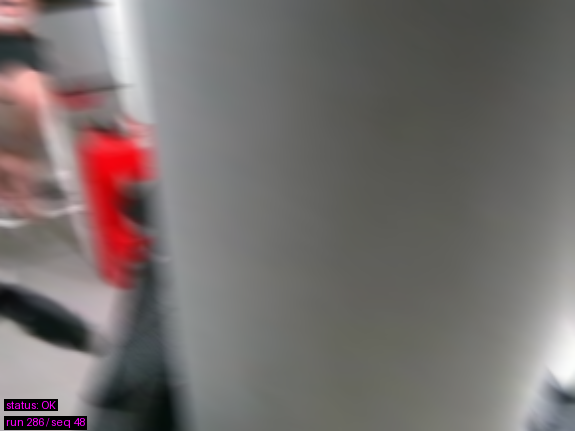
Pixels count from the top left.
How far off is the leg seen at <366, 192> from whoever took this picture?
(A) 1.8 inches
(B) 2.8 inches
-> A
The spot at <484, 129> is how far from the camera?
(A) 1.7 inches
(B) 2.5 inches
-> A
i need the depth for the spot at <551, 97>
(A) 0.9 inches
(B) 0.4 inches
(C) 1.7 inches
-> C
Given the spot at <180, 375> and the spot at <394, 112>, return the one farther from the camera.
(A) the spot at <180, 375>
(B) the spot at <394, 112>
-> A
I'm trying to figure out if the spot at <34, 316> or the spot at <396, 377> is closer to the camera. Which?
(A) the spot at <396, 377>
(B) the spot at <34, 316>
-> A
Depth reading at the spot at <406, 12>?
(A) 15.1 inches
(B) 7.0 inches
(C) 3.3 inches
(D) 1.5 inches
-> D
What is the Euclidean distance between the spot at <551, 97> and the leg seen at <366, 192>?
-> 0.7 inches
